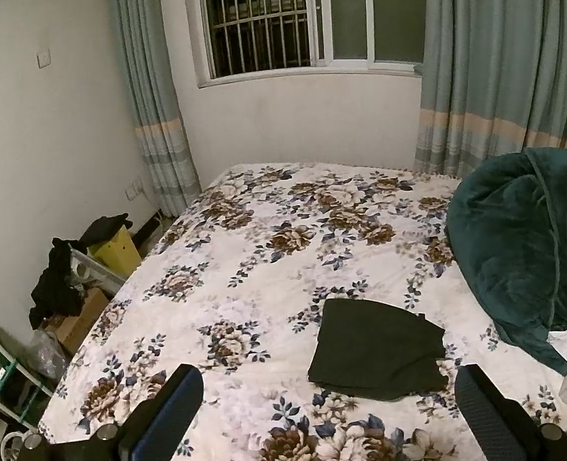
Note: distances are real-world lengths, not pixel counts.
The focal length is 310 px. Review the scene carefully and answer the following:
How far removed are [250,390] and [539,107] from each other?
5.597ft

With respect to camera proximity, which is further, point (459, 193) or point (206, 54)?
point (206, 54)

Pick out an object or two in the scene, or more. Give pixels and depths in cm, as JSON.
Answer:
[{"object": "floral bed cover", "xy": [244, 257], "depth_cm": 109.2}, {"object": "folded black garment", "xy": [377, 350], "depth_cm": 64.6}, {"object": "shelf", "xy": [101, 266], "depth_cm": 154.6}]

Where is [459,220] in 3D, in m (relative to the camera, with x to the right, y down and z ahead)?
(0.568, -0.046, 0.882)

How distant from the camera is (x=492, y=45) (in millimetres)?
994

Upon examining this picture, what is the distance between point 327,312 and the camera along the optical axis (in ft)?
2.48

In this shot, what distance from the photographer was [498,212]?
785 mm

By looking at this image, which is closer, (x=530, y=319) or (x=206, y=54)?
(x=530, y=319)

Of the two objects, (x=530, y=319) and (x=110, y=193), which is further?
(x=110, y=193)

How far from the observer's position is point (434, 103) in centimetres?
128.1

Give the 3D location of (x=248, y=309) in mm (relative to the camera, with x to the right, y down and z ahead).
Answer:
(-109, 235, 893)

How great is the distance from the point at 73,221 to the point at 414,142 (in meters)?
2.10

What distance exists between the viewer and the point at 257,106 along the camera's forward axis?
177.3 centimetres

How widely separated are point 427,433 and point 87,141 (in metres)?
2.25

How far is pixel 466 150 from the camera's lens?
1393mm

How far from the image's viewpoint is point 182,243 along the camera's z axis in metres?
1.23

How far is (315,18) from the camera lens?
1.45 m

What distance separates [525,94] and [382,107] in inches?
30.52
